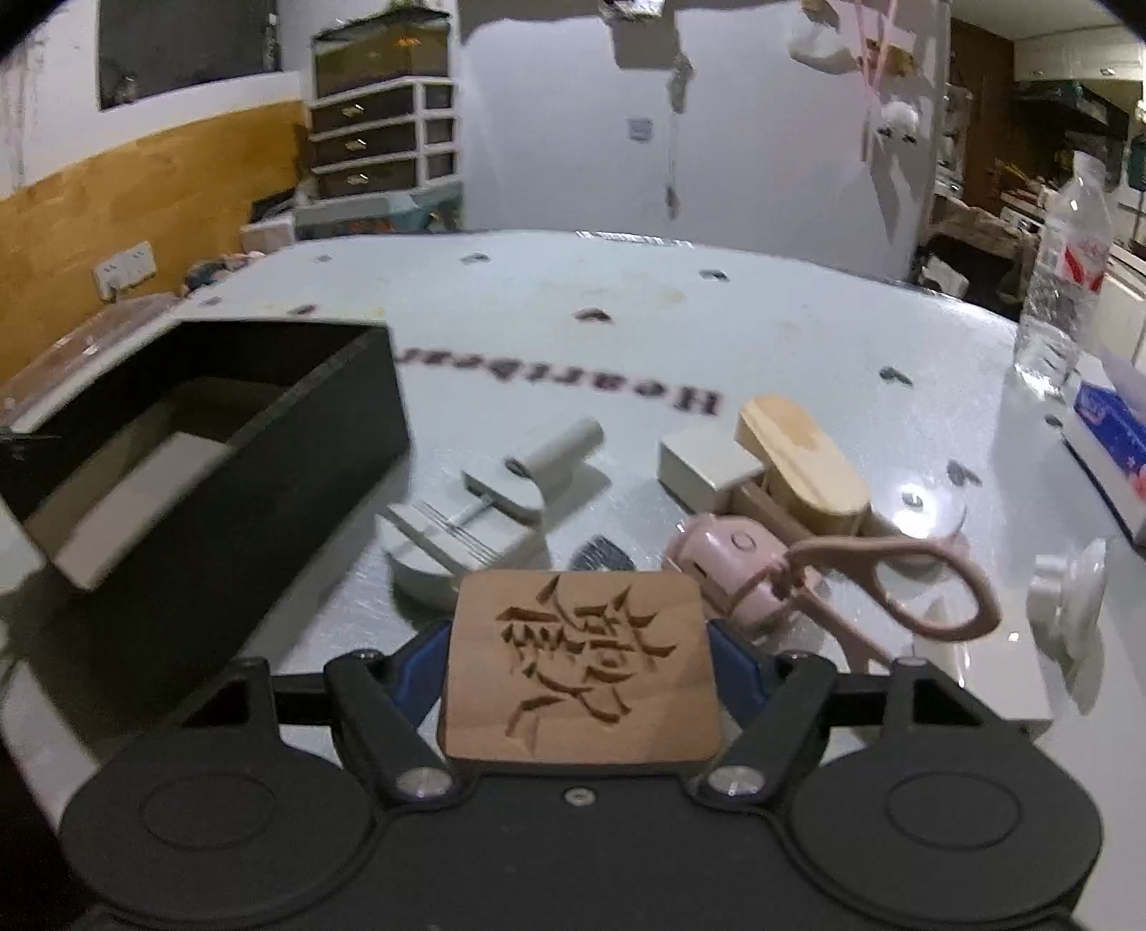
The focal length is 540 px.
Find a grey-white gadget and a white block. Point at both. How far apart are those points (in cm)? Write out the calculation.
Grey-white gadget: at (495, 502), depth ≈ 20.8 cm
White block: at (706, 462), depth ≈ 22.0 cm
Difference across the image ≈ 8.8 cm
Depth difference = 22.0 − 20.8 = 1.2 cm
Distance = √(difference across the image² + depth difference²) = √(8.8² + 1.2²) = 8.9 cm
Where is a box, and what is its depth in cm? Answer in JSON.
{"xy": [337, 423], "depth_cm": 20.1}
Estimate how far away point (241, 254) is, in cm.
104.0
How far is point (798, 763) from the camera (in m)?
0.06
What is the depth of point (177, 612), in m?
0.13
